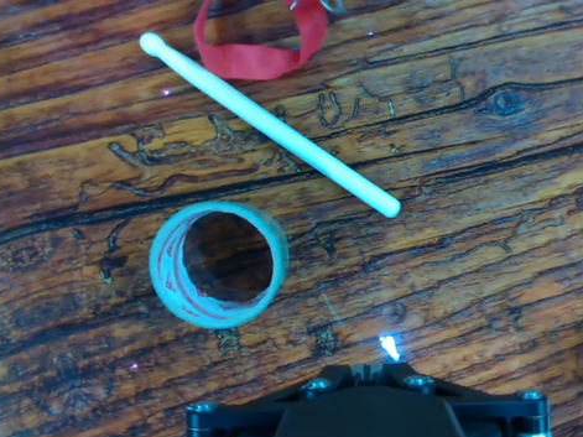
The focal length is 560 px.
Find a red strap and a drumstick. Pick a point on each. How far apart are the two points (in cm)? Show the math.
Red strap: pixel (255, 62), depth ≈ 41.8 cm
Drumstick: pixel (206, 81), depth ≈ 41.9 cm
Difference in the image plane ≈ 4.0 cm
Depth difference = 41.9 − 41.8 = 0.1 cm
Straight-line distance = √(difference in the image plane² + depth difference²) = √(4.0² + 0.1²) = 4.0 cm
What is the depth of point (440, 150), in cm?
44.3
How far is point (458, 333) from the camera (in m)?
0.452
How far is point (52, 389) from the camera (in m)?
0.436
